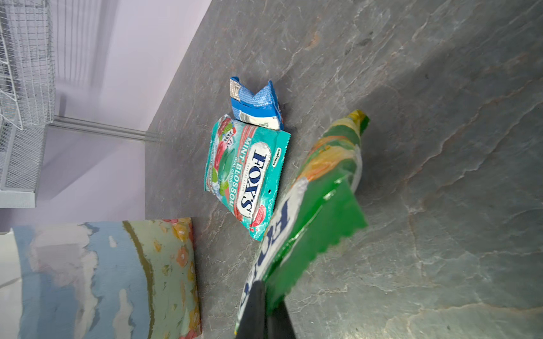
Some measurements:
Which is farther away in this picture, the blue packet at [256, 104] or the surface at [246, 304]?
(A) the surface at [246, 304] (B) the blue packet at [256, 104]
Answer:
B
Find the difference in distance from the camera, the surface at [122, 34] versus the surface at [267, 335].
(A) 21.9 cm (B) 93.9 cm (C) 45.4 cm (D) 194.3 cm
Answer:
C
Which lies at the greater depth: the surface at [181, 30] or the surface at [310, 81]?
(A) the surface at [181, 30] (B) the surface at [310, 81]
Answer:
A
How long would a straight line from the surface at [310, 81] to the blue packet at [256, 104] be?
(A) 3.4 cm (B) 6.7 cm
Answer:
B
